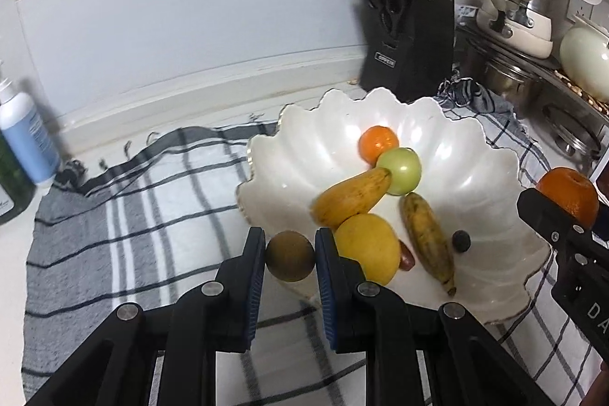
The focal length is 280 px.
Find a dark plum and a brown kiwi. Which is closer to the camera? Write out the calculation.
Dark plum: at (460, 241), depth ≈ 22.4 cm
Brown kiwi: at (289, 255), depth ≈ 11.4 cm
Depths: 11.4 < 22.4
Answer: brown kiwi
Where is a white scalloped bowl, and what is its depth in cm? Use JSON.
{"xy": [468, 146], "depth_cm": 28.4}
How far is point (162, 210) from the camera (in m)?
0.275
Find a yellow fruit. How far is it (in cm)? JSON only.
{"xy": [368, 253], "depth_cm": 18.1}
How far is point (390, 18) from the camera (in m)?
0.361
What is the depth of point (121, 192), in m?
0.291
